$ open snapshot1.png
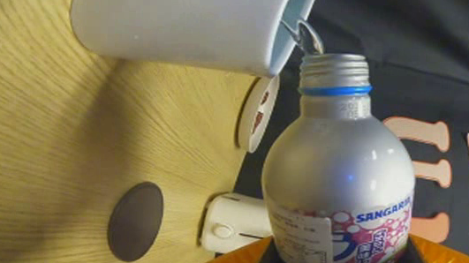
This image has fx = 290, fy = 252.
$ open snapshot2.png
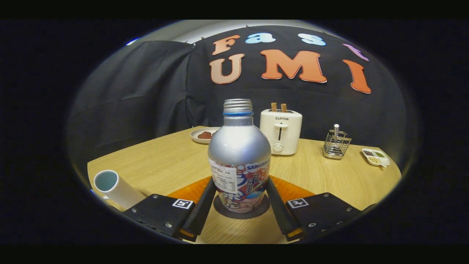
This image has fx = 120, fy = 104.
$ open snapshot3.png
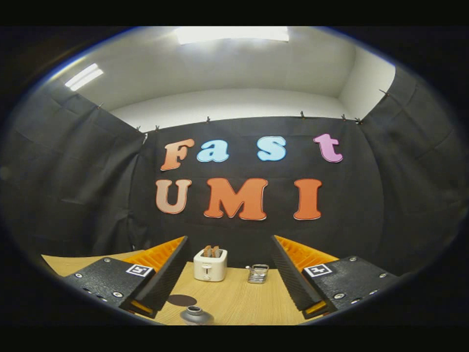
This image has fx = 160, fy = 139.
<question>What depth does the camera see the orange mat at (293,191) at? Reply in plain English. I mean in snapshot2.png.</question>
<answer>The orange mat at (293,191) appears at a camera distance of 9.9 centimetres.</answer>
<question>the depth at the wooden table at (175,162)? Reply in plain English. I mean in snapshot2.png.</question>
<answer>Seen from the camera, the wooden table at (175,162) lies at a depth of 32.9 centimetres.</answer>
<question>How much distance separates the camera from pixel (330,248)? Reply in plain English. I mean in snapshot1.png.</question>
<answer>From the lens, pixel (330,248) is about 9.8 centimetres away.</answer>
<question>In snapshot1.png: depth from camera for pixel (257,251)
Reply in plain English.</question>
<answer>The z-distance from the camera to pixel (257,251) is 13.0 centimetres.</answer>
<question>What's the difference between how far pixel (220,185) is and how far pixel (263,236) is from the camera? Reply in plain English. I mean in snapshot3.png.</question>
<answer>The depth gap between pixel (263,236) and the farther pixel (220,185) is 13.0 centimetres.</answer>
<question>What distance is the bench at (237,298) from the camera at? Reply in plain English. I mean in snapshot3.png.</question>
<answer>The camera is separated from the bench at (237,298) by 43.0 centimetres.</answer>
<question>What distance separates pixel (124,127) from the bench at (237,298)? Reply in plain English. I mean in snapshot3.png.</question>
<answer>As the crow flies, pixel (124,127) to the bench at (237,298) is 145.6 centimetres.</answer>
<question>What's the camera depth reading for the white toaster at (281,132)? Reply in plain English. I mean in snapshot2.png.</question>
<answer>Along the camera's viewing axis, the white toaster at (281,132) is 34.4 centimetres out.</answer>
